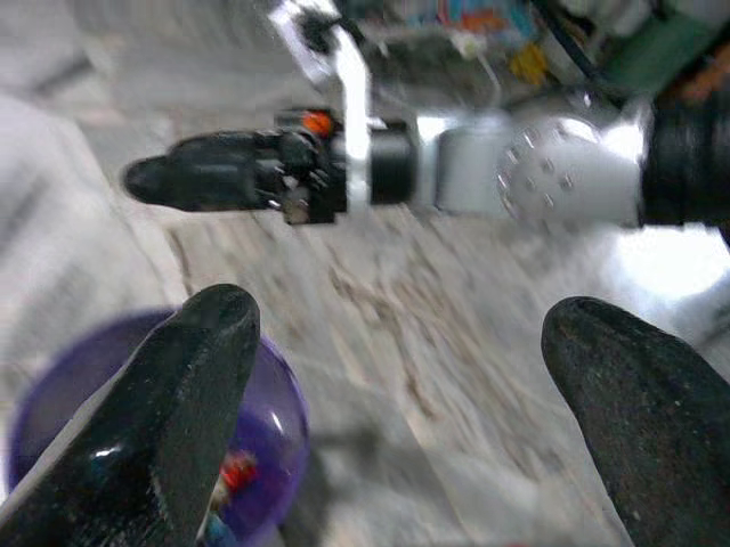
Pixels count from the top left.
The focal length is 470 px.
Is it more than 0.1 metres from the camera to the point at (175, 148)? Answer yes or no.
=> Yes.
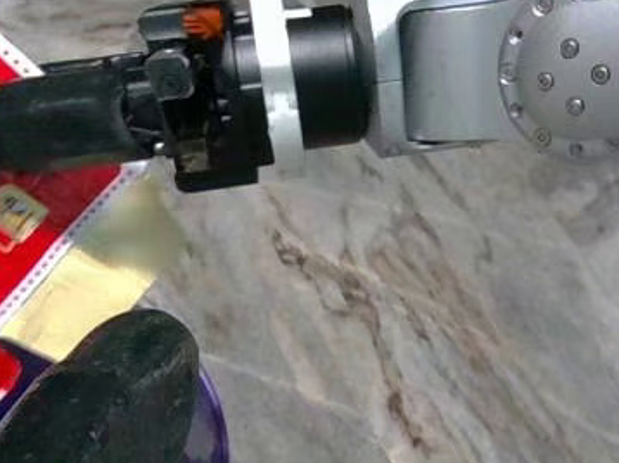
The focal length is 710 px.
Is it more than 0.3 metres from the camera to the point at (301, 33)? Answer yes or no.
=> No.
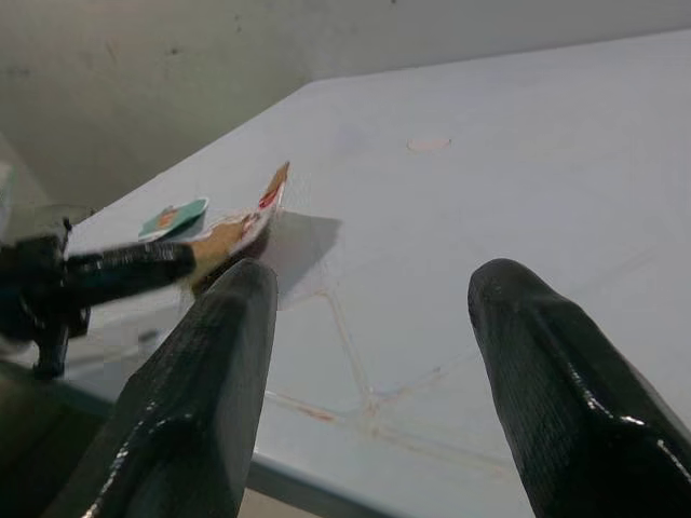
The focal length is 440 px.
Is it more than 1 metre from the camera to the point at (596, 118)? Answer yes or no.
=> No.
